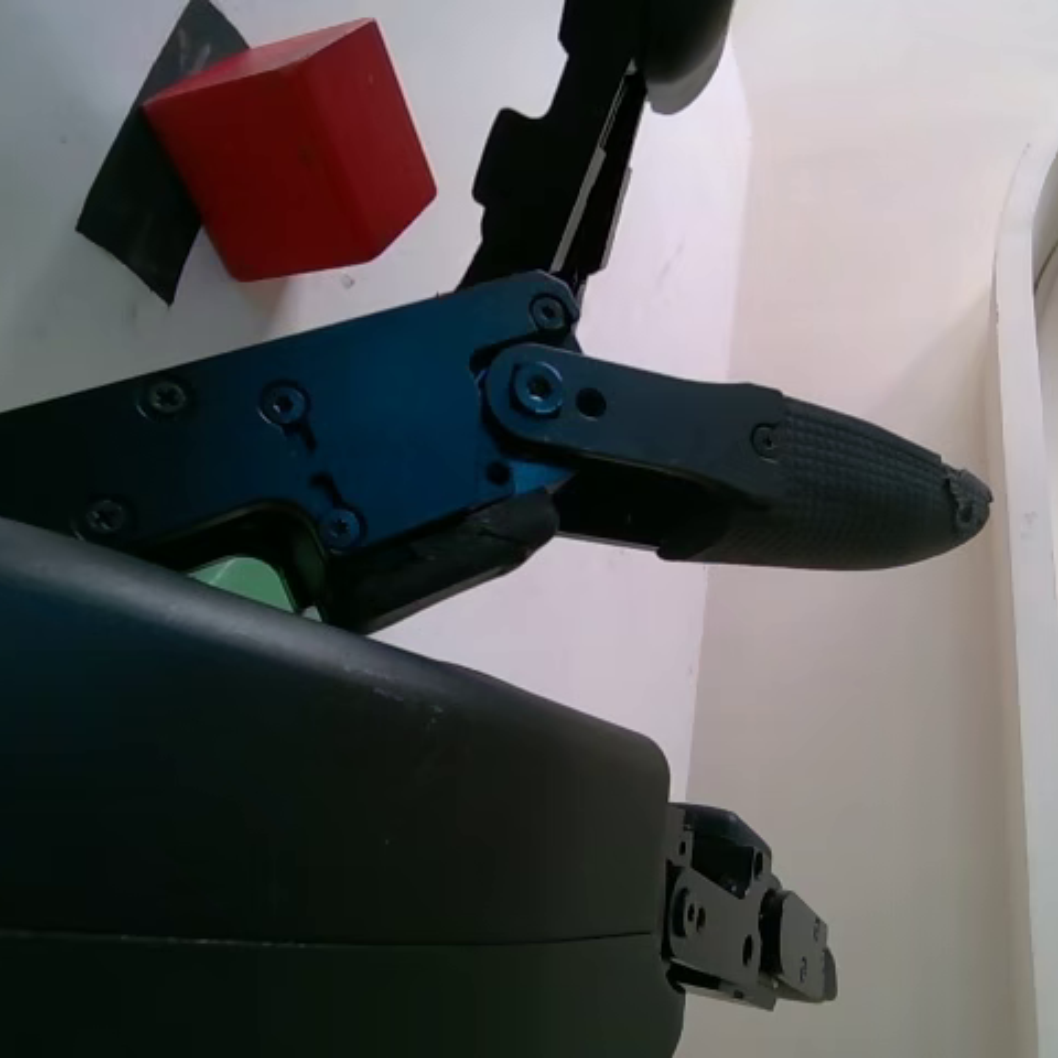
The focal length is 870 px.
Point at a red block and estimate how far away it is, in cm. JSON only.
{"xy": [294, 144], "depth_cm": 20.9}
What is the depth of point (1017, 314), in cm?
61.6
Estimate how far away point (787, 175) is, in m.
0.905
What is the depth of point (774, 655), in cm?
67.6
